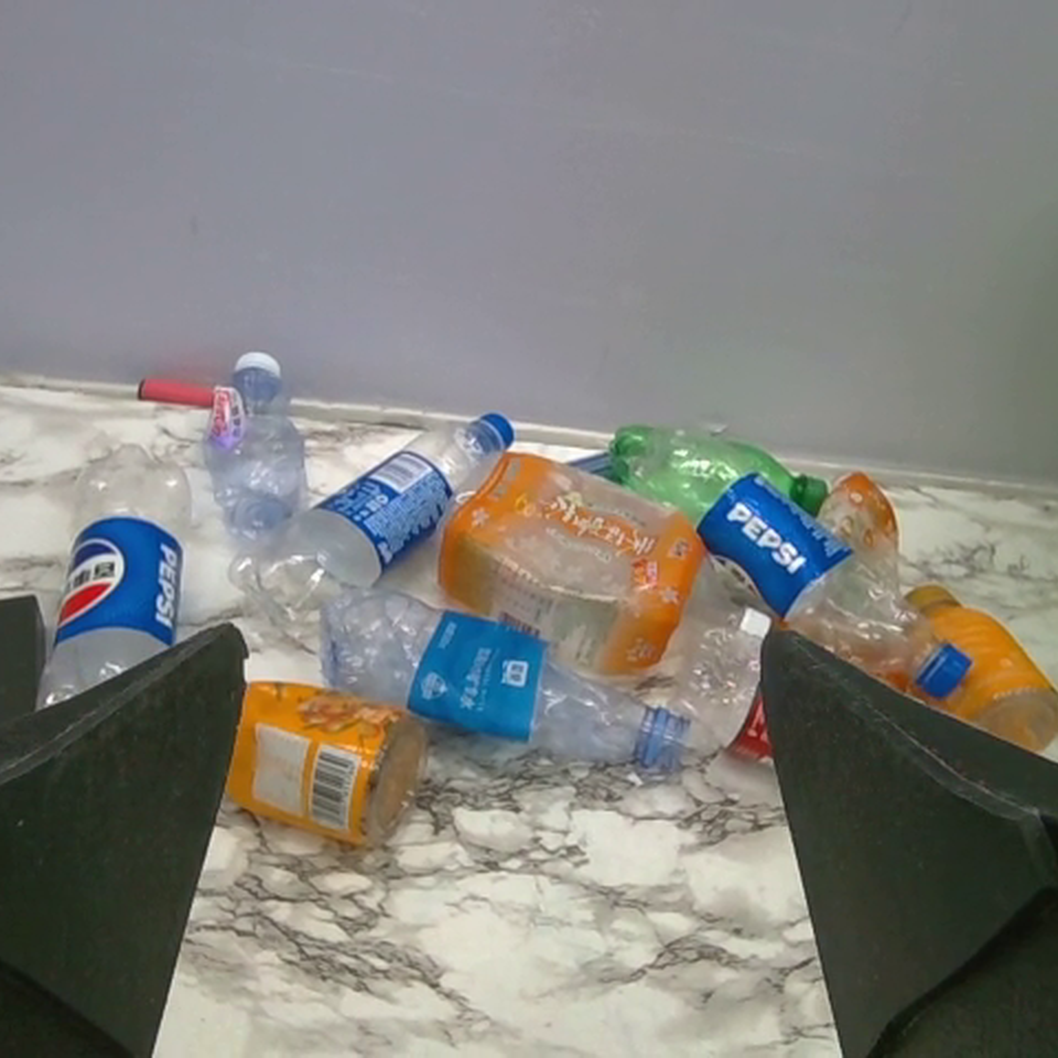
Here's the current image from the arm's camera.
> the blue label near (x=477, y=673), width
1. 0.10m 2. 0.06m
2
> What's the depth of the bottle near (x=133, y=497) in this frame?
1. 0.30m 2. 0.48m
2
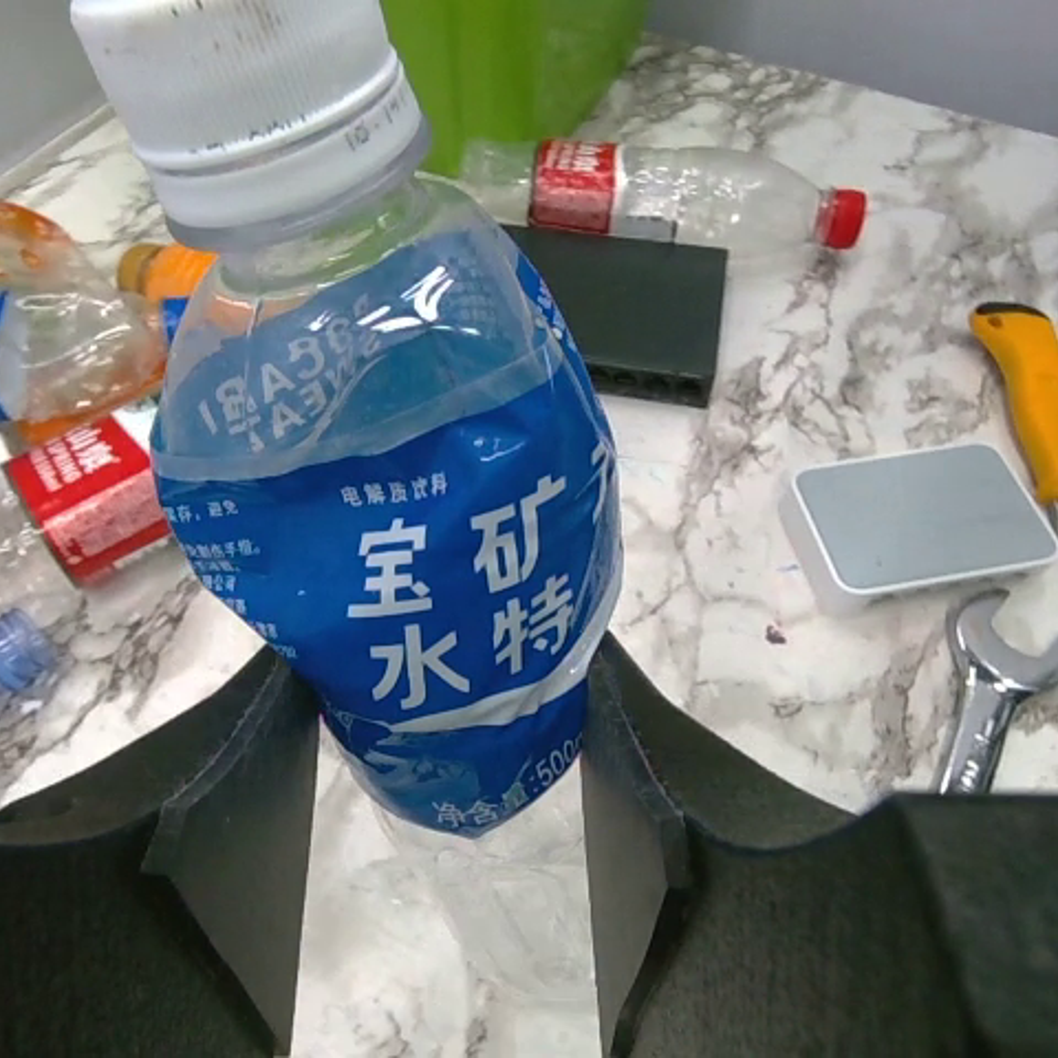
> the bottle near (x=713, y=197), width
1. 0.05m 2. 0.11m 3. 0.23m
1
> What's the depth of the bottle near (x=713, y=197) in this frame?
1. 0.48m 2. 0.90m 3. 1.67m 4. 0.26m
1
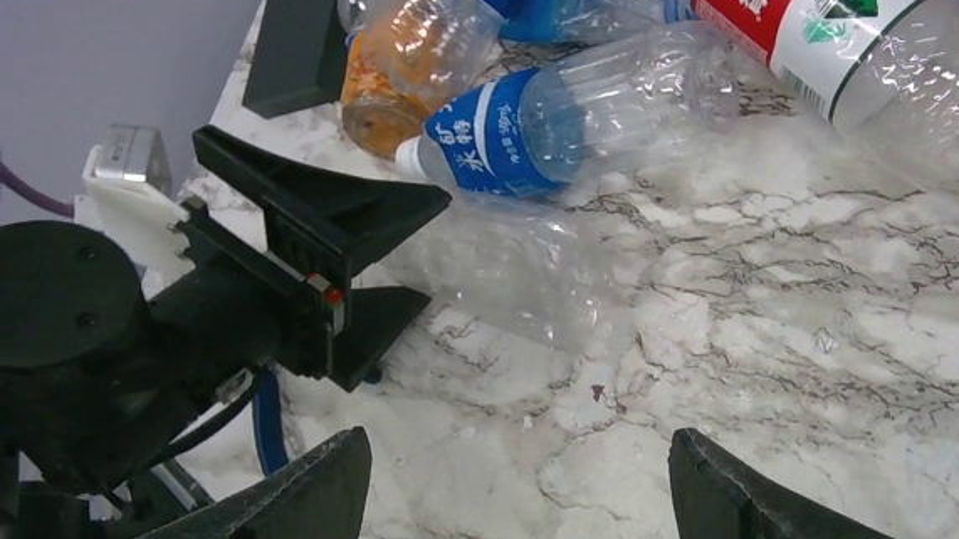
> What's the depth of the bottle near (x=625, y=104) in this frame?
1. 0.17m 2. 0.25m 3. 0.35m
3
